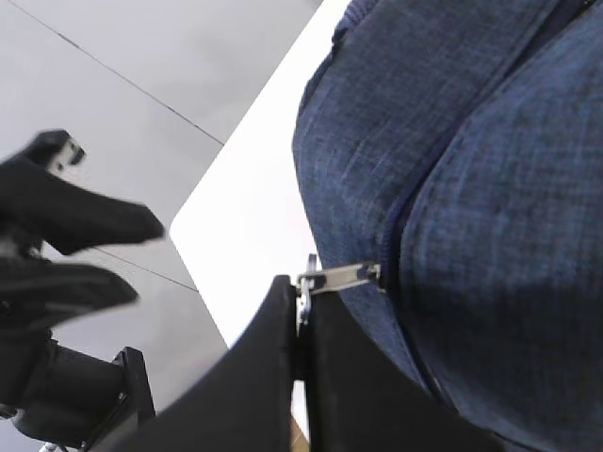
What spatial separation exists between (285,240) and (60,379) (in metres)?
0.302

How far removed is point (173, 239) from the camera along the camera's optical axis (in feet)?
2.690

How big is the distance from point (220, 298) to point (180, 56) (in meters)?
0.771

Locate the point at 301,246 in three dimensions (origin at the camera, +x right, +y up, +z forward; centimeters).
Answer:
(-0.3, -4.2, 52.7)

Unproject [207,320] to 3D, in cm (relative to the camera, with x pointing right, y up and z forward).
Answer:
(-33.4, -38.9, 161.6)

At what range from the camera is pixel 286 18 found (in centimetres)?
120.2

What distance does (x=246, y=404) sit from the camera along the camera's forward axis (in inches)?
2.61

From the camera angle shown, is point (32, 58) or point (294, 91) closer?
point (294, 91)

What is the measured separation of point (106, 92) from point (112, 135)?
0.110 metres

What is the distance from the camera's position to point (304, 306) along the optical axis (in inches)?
4.16

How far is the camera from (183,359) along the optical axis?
165.1cm

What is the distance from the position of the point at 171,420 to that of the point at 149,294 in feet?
4.930

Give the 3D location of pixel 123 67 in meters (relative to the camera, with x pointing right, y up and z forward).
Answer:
(-0.436, 0.345, 1.130)

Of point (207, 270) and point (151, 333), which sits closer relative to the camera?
point (207, 270)

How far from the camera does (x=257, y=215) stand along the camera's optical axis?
2.093 ft

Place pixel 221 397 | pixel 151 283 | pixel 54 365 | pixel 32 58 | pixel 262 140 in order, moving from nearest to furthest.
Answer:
1. pixel 221 397
2. pixel 54 365
3. pixel 262 140
4. pixel 32 58
5. pixel 151 283

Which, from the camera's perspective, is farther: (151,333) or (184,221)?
(151,333)

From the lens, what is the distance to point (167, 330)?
5.135 feet

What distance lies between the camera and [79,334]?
4.700 feet

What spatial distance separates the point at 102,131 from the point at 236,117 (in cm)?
34.9

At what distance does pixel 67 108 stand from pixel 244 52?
0.457 m

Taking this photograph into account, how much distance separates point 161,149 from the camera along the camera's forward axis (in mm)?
1264

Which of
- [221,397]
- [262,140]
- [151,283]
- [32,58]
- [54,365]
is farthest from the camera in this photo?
[151,283]
